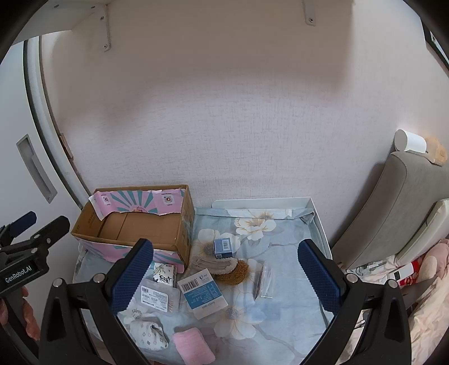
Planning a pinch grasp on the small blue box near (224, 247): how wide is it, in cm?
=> approx. 3.8 cm
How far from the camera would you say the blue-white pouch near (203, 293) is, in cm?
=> approx. 28.1 cm
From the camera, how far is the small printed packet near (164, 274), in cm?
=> approx. 31.7 cm
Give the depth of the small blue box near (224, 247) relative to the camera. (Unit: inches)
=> approx. 13.8 in
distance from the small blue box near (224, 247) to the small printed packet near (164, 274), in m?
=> approx. 0.143 m
